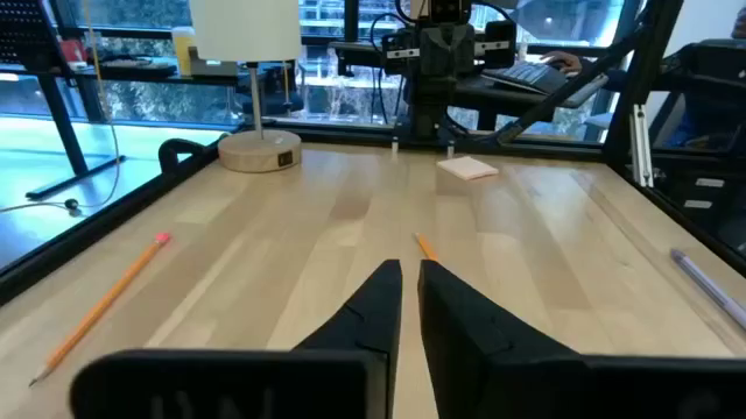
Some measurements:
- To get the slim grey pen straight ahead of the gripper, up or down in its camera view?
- In the gripper's camera frame, the direction toward the slim grey pen is down.
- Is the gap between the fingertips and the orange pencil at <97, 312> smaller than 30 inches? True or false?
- true
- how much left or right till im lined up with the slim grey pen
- The left-right offset of the slim grey pen with respect to the end effector is 12.8 inches right.
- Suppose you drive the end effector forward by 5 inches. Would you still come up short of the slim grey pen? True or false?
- true
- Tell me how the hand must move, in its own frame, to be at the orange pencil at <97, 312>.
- The fingertips will meet the orange pencil at <97, 312> after a gripper-frame move of 9.8 inches left, 5.2 inches down and 6.8 inches forward.
